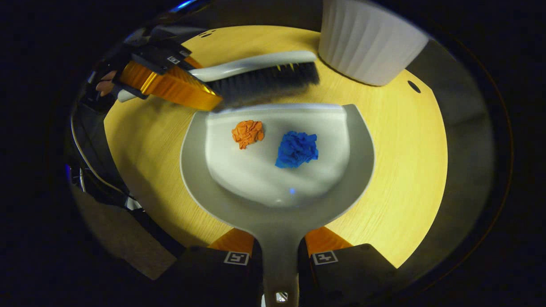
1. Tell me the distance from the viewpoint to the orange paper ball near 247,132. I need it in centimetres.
17.7 cm
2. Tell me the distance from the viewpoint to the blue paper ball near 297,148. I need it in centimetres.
16.2 cm
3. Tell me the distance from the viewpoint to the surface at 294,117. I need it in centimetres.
18.2 cm
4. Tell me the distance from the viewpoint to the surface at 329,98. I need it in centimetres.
22.3 cm
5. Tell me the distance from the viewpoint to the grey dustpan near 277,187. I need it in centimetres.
16.2 cm
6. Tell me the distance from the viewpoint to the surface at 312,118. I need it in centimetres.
17.9 cm
